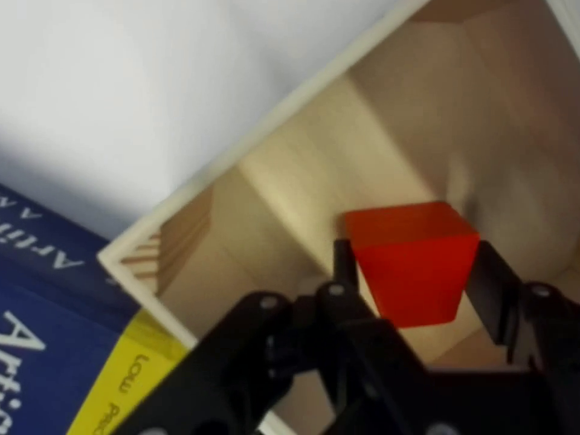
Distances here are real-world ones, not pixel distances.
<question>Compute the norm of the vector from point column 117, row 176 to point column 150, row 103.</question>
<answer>3.2 cm</answer>
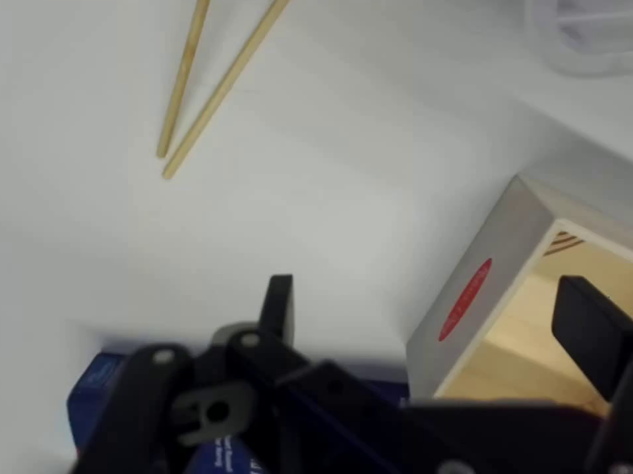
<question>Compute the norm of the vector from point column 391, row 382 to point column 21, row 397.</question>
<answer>27.1 cm</answer>
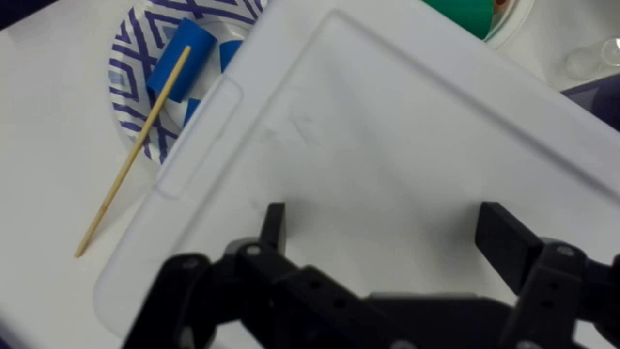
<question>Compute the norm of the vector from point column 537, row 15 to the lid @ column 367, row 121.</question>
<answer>21.2 cm</answer>
